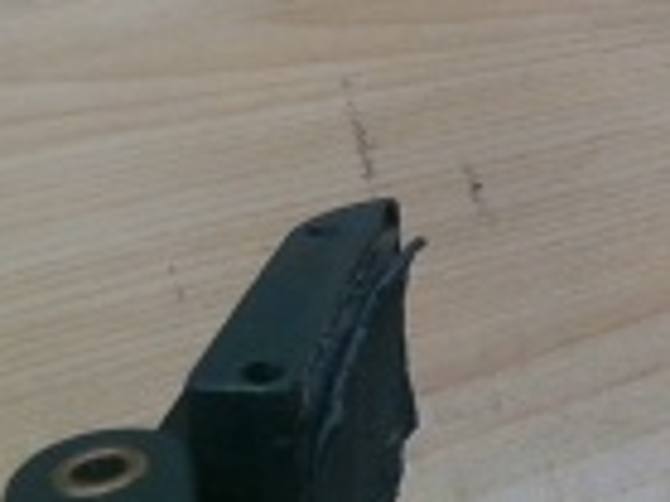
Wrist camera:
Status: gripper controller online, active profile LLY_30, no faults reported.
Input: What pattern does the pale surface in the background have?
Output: It has a streaky wood-grain pattern.
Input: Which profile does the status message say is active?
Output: The active profile is LLY_30.
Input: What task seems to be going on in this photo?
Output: No clear task is visible, as no object is being handled.
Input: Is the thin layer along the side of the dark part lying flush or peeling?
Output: Peeling
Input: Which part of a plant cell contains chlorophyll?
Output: The chloroplasts
Input: What's the camera depth reading for the spot at pixel (x=281, y=494)? A rough figure will do.
Output: 74 millimeters
Input: Distance of the spot at pixel (x=161, y=267) from the lens? A rough figure will do.
Output: 224 millimeters
Input: Which object has the greater depth, the spot at pixel (x=614, y=340) or the table located at (x=50, y=2)?
Output: the table located at (x=50, y=2)
Input: I need to know if the spot at pixel (x=633, y=354) is closer than 100 millimeters to the camera. (Y/N)
Output: N
